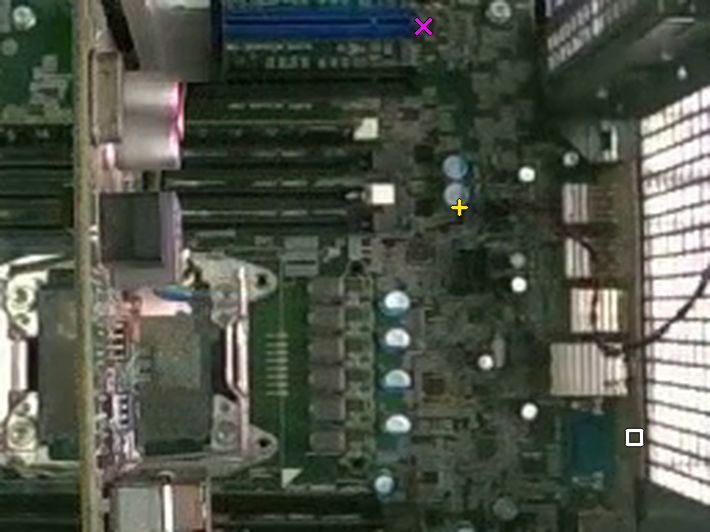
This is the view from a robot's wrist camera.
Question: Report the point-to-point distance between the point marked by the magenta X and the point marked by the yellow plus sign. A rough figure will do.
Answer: 0.06 m.

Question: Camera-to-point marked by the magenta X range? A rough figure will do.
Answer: 0.38 m.

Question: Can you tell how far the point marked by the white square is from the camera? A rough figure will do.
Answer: 0.35 m.

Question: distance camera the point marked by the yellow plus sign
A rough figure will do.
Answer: 0.38 m.

